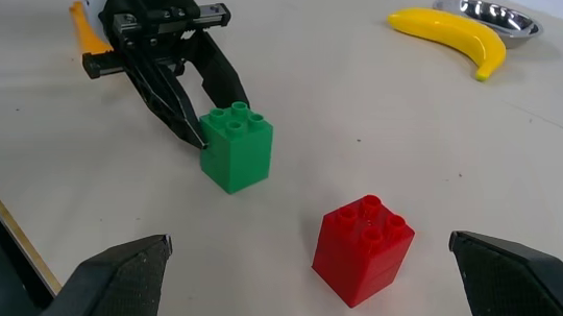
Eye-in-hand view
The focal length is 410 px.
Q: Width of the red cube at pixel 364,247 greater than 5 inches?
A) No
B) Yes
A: A
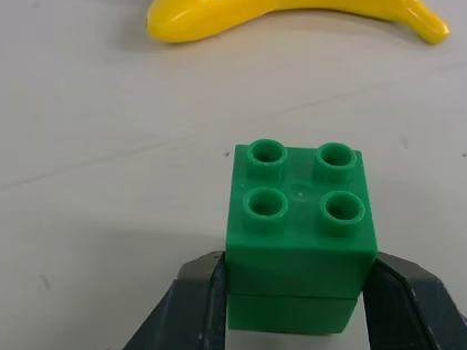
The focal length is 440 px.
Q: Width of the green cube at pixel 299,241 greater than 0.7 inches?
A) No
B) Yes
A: B
